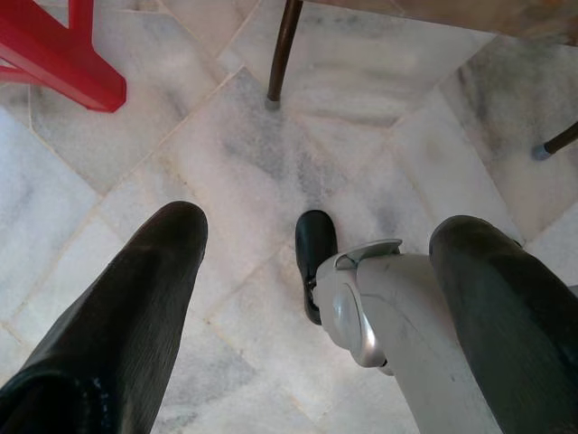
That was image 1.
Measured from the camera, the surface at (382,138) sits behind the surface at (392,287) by forty-three centimetres.
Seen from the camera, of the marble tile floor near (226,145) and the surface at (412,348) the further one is the marble tile floor near (226,145).
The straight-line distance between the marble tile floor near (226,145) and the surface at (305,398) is forty-eight centimetres.
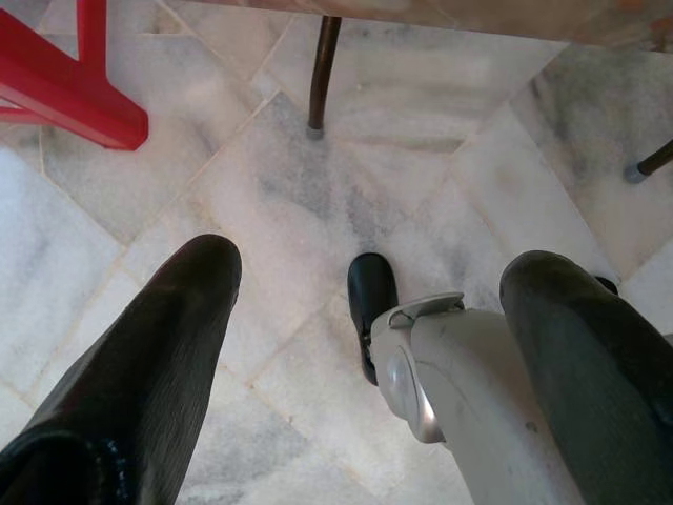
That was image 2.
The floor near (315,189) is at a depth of sixty-five centimetres.
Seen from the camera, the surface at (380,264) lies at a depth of sixty-four centimetres.
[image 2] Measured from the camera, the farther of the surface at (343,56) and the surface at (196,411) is the surface at (343,56).
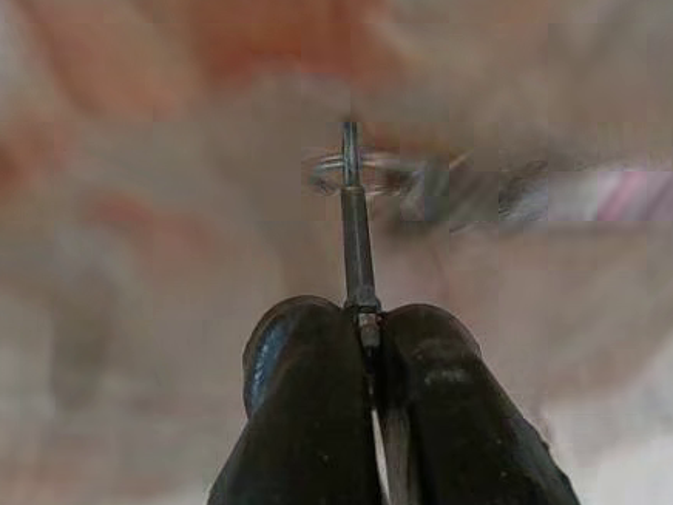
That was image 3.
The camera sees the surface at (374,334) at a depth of nine centimetres.
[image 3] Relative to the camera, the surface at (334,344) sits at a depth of eight centimetres.
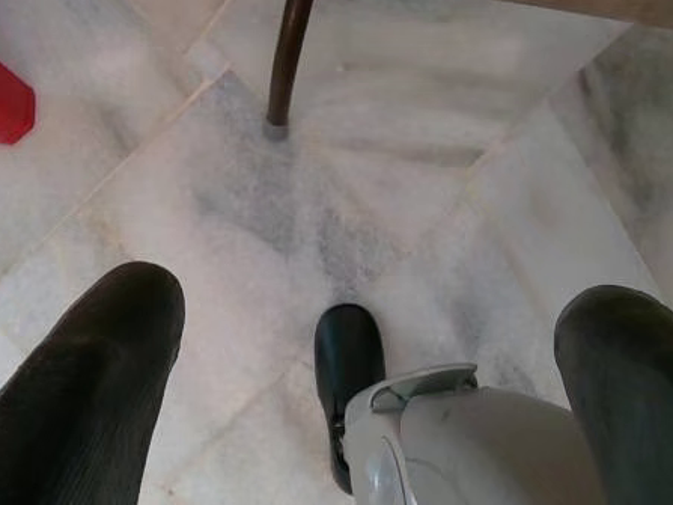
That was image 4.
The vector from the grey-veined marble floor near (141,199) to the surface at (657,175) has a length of fifty-six centimetres.
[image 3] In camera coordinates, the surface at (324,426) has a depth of six centimetres.
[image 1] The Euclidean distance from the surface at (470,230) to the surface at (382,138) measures fifty-eight centimetres.
